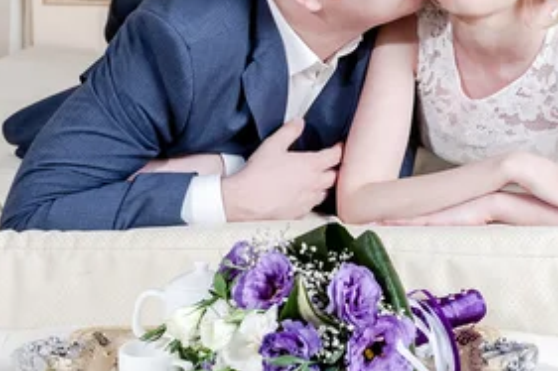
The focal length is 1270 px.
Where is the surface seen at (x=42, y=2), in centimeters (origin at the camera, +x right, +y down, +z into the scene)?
(-81, -63, 441)

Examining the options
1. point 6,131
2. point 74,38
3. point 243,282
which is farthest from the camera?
point 74,38

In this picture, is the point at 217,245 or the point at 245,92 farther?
the point at 245,92

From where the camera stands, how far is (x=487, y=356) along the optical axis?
1.49 metres

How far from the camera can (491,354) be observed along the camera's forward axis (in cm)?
149

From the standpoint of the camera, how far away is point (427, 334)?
1400mm

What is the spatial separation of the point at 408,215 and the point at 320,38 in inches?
14.4

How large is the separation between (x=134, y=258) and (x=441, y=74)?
81 centimetres

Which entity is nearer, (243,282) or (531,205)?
(243,282)

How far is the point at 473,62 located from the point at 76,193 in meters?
0.77

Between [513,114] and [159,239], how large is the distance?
833mm

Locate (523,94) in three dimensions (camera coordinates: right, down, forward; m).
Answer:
(0.44, -0.17, 2.29)

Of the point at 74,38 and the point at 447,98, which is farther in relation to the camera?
the point at 74,38

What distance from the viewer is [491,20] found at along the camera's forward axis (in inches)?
87.0

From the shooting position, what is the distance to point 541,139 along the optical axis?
2.37 meters

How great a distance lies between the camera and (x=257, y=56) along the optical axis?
2.16m

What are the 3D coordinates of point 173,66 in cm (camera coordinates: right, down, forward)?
(-17, -19, 208)

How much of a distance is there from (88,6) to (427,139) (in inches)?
85.4

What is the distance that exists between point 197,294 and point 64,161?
0.77 metres

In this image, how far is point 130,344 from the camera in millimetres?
1428

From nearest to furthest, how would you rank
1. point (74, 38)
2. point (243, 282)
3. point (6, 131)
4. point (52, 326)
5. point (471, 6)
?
point (243, 282) < point (52, 326) < point (471, 6) < point (6, 131) < point (74, 38)

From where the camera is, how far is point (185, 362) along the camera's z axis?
136 cm

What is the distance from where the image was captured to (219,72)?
2116 mm
